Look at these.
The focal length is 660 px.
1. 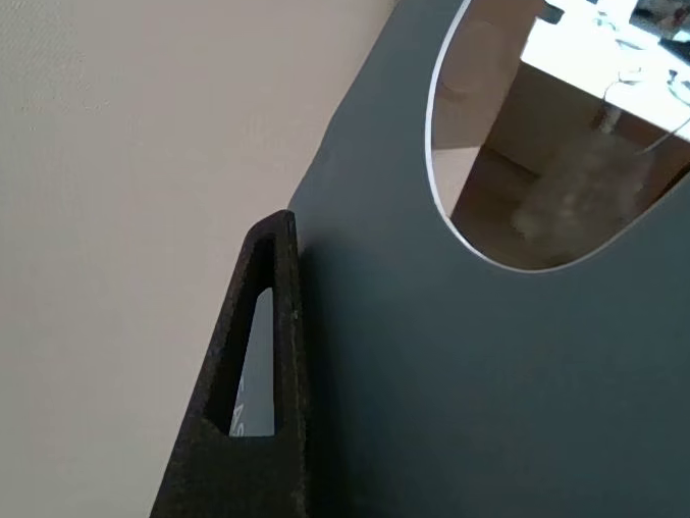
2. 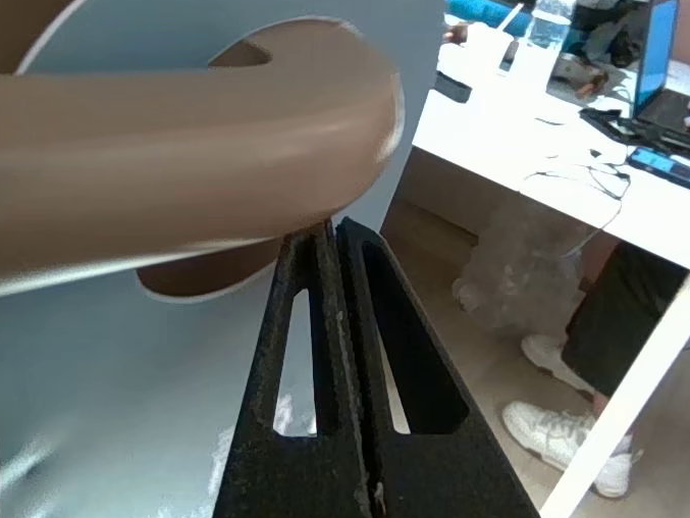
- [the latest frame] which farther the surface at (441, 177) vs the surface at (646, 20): surface at (441, 177)
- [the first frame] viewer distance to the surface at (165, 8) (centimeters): 23
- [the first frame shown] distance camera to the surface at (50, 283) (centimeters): 28
